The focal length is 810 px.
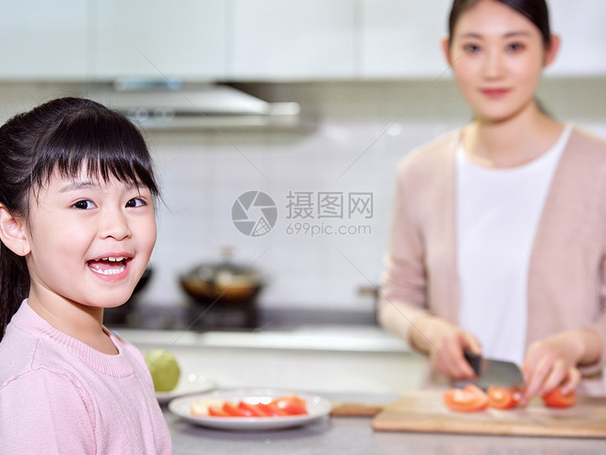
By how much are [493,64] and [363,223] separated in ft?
1.69

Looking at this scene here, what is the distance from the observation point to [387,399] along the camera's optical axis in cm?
128

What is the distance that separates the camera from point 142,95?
71.6 inches

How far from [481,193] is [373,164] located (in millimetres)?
709

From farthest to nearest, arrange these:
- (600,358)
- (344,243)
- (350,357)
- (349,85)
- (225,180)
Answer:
(349,85), (350,357), (600,358), (225,180), (344,243)

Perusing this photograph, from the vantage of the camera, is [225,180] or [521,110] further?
[521,110]

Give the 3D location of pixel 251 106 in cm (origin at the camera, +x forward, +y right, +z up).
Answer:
(238, -15, 36)

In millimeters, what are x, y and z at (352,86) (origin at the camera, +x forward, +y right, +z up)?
(2521, 155, 440)

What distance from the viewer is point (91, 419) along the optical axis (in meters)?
0.66

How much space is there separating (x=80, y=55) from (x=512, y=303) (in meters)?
1.56

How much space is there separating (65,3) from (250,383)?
129 centimetres

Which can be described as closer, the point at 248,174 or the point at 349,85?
the point at 248,174

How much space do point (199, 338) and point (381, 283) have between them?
619 millimetres

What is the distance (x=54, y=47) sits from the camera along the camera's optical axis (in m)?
2.45

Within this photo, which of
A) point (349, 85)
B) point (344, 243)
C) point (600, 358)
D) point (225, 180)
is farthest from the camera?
point (349, 85)

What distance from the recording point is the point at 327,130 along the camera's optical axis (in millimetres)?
2544

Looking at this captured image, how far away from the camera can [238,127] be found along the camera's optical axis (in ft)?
8.23

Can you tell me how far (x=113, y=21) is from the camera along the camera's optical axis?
2.40 m

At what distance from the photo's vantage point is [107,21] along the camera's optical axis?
241 cm

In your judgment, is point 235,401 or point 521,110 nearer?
point 235,401

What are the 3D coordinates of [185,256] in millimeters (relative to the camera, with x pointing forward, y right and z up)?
(1579, -228, -56)

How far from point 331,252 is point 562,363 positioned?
0.44 meters

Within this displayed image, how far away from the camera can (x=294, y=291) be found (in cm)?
159
